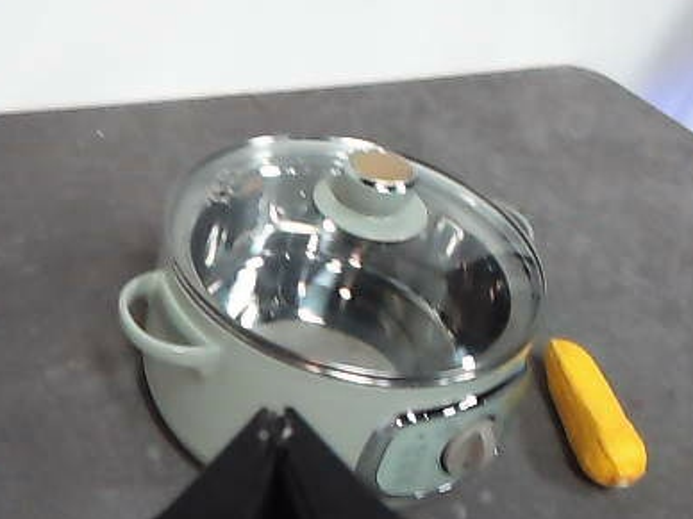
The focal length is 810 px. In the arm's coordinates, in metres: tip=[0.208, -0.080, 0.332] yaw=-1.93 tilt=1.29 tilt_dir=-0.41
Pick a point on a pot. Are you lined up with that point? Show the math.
Pot: at (229, 387)
Going straight down, the gripper lands: below the picture
Gap right in the picture ≈ 0.008 m
Gap up in the picture ≈ 0.224 m
Picture right, in the arm's axes = (cos(yaw), sin(yaw)) = (cos(-1.93), sin(-1.93)) = (-0.352, -0.936)
Picture up, in the arm's axes = (-sin(yaw), cos(yaw)) = (0.936, -0.352)
Move = gap right · picture right + gap up · picture up = 0.008 · (-0.352, -0.936) + 0.224 · (0.936, -0.352) = (0.207, -0.086) m
New position = tip + move = (0.208, -0.080) + (0.207, -0.086) = (0.415, -0.166) m
Length of the move = √(0.207² + (-0.086)²) = 0.224 m
Lined up (within 0.02 m)? 0.224 ≥ 0.02, so no
